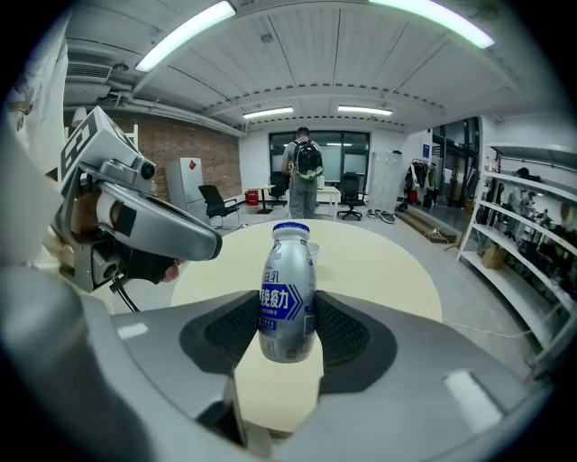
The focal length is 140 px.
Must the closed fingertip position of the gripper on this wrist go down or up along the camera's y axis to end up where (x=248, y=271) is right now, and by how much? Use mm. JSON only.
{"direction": "down", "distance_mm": 108}

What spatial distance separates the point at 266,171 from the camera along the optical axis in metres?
5.02

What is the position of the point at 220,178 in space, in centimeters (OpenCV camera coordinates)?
(-212.9, -153.0, 399.1)

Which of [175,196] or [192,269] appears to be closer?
[192,269]

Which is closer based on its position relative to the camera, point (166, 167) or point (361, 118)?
point (166, 167)

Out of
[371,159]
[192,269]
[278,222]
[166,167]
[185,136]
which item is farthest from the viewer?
[371,159]

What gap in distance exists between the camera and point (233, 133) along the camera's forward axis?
3.99 meters

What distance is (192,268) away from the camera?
464 mm

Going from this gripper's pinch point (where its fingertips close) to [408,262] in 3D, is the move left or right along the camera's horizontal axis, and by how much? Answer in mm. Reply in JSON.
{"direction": "right", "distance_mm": 510}

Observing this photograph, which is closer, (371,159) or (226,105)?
(226,105)

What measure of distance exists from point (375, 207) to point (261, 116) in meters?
4.83

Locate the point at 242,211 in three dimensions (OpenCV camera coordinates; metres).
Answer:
(-1.401, -0.452, 4.120)

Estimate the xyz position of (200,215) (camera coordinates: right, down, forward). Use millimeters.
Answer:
(-1835, -231, 2619)

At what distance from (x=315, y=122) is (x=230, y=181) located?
364.6cm

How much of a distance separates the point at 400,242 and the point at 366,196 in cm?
278.3

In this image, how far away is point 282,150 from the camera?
4.83m

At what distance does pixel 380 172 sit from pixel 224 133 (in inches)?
210.44

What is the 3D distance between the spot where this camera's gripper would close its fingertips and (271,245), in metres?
0.53

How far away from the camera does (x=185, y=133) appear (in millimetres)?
2478

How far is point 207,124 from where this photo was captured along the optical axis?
2.91m

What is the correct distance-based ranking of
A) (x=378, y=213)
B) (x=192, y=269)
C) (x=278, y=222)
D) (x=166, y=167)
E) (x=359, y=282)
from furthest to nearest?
(x=378, y=213) → (x=166, y=167) → (x=278, y=222) → (x=192, y=269) → (x=359, y=282)

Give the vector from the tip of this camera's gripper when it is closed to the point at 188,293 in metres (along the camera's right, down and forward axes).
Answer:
(-0.302, 0.160, 0.244)

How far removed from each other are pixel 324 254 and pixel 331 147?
513.4 centimetres

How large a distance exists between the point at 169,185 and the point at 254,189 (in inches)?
78.91

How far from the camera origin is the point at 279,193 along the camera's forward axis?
455.0cm

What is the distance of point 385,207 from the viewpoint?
4000 millimetres

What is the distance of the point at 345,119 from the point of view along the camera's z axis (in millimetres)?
3721
